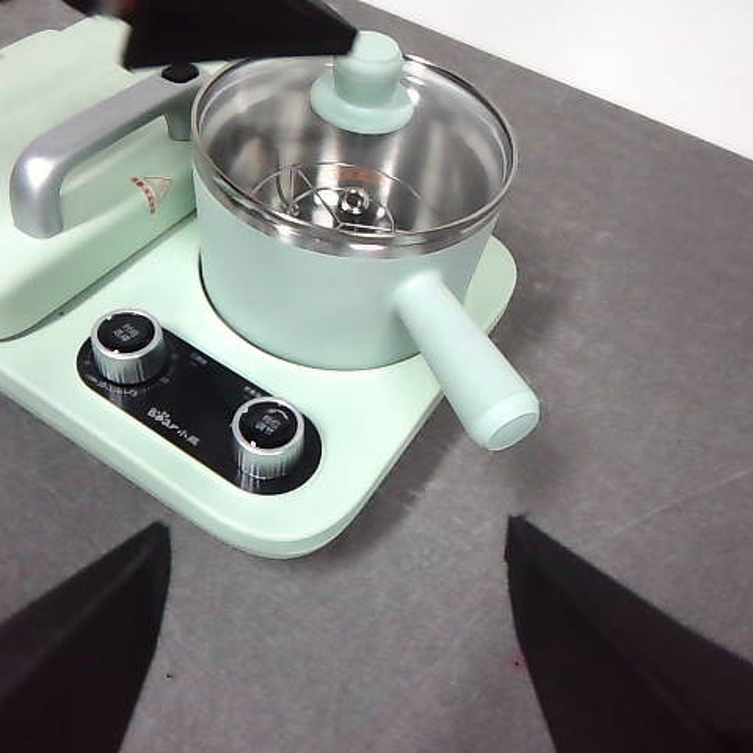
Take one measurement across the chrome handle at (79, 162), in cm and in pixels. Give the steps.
True size ≈ 12.9 cm
Opposite edges: (11, 212), (200, 74)
Size in pixels = √((200 − 11)² + (212 − 74)²) = 234 px
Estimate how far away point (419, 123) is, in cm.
37.5
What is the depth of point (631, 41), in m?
0.64
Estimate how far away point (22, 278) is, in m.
0.34
